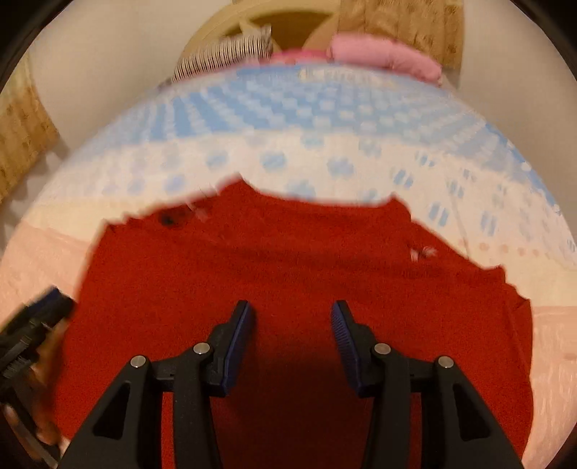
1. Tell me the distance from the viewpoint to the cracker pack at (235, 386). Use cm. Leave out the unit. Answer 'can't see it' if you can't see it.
can't see it
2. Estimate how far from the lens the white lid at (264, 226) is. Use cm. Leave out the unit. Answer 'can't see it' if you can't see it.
can't see it
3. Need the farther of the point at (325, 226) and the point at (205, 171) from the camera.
point at (205, 171)
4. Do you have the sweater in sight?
Yep.
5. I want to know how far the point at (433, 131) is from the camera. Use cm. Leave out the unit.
29.4
